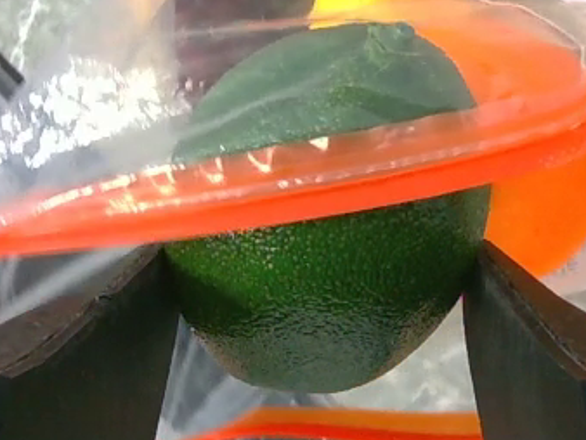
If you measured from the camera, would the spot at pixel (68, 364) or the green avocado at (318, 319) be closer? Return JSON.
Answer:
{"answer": "spot at pixel (68, 364)"}
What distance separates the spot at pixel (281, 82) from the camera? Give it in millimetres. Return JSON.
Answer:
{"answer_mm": 115}
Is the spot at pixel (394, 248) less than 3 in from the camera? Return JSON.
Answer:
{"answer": false}
